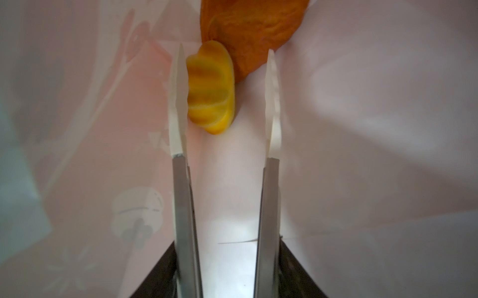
Question: If the image were displayed upside down on a monitor, which of the darker turnover near (253,23) or the yellow ridged bun near (210,90) would a viewer see further down the screen?
a: the yellow ridged bun
b: the darker turnover
Answer: b: the darker turnover

Question: If this photo were rotated 180 degrees, which would then sit nearer the bottom edge, the yellow ridged bun near (210,90) or the darker turnover near (253,23)?
a: the yellow ridged bun
b: the darker turnover
Answer: b: the darker turnover

